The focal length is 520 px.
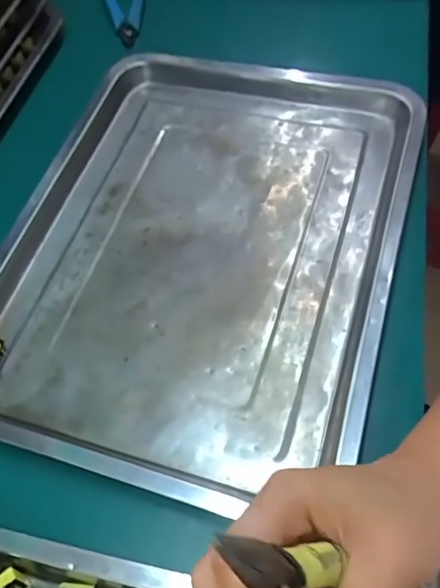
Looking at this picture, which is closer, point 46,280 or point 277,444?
point 277,444

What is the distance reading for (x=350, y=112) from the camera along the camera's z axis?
1.599 feet

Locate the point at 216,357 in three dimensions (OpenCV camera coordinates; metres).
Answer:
(-0.003, 0.045, 0.359)

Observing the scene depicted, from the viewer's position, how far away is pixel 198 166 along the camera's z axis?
1.543 feet

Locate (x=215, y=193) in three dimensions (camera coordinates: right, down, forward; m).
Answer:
(-0.005, -0.084, 0.452)

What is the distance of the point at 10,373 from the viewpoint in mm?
363

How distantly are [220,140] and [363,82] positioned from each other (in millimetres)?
132

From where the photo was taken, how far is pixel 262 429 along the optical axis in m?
0.326

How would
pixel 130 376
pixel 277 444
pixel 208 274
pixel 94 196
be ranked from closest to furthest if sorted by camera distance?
pixel 277 444, pixel 130 376, pixel 208 274, pixel 94 196

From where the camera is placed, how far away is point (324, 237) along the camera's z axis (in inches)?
16.36

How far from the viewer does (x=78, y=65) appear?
2.011 ft

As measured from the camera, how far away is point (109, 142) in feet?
1.605

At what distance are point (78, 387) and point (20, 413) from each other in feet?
0.139

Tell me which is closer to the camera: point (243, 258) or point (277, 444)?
point (277, 444)

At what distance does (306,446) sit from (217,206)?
0.710 ft

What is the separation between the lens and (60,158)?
0.448 metres

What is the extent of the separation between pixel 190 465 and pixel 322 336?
0.418 ft

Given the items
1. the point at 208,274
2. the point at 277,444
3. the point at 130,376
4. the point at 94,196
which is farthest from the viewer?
the point at 94,196

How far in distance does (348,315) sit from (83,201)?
0.793ft

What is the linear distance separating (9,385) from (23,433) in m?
0.055

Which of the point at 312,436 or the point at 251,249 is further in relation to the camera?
the point at 251,249

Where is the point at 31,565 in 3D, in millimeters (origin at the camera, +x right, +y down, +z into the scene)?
(-106, 152, 274)

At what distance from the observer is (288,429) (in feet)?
1.064
